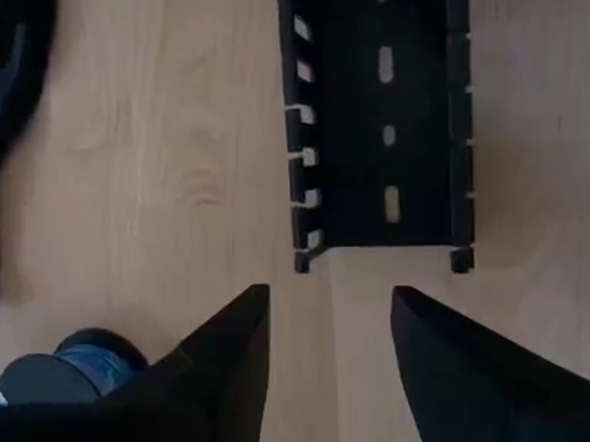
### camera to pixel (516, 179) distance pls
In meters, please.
0.165 metres

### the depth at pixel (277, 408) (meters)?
0.206 metres

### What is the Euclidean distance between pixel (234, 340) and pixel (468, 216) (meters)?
0.117 metres

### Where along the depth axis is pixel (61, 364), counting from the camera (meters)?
0.198 metres

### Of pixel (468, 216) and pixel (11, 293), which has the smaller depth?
pixel (468, 216)

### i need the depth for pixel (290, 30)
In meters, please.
0.168 metres

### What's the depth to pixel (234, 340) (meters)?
0.075 metres

